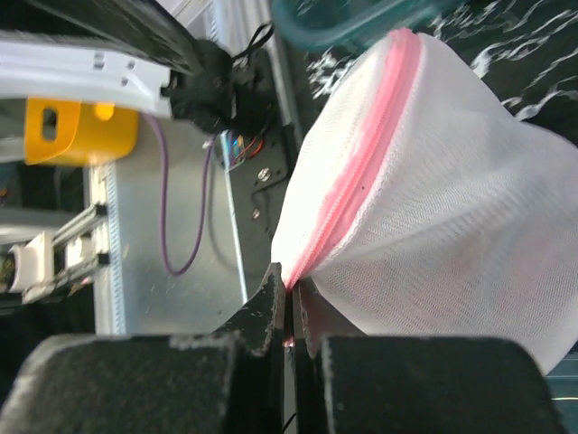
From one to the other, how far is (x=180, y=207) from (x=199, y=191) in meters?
0.055

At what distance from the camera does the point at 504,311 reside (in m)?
0.154

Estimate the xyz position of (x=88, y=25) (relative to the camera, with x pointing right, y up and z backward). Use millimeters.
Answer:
(-60, 58, -104)

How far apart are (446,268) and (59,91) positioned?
37.4 centimetres

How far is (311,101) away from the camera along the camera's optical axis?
44.4 cm

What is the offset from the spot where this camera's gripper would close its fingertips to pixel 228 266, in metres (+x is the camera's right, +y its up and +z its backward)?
(-0.090, -0.046, -0.360)

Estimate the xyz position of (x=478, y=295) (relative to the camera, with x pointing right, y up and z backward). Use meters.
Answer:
(0.077, -0.031, -0.146)

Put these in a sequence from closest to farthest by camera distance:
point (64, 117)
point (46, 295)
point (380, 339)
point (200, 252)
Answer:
point (380, 339) < point (200, 252) < point (64, 117) < point (46, 295)

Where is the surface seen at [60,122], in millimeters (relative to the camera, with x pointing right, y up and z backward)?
(-583, 246, -876)

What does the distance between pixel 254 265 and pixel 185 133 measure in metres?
0.280

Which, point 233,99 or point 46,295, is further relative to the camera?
point 46,295

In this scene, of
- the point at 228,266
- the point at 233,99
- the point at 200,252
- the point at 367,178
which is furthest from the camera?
the point at 200,252

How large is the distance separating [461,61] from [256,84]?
38.0 cm

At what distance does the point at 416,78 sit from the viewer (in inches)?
4.75

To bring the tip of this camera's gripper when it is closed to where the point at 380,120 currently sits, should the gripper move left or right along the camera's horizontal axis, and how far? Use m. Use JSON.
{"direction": "right", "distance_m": 0.030}

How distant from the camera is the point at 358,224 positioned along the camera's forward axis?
10.9 centimetres

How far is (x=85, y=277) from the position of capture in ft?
2.709

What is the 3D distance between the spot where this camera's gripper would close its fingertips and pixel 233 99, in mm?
300

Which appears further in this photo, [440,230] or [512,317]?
[512,317]

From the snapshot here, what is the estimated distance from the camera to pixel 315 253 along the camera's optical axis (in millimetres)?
109

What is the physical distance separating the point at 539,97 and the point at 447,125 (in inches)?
9.31

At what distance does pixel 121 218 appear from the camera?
0.724 metres

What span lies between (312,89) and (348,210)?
0.372 metres

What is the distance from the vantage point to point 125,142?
70.3cm

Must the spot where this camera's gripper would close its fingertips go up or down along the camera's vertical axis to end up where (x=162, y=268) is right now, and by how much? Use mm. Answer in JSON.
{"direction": "down", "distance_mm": 63}

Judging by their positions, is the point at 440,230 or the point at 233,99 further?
the point at 233,99

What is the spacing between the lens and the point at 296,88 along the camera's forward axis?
46.3cm
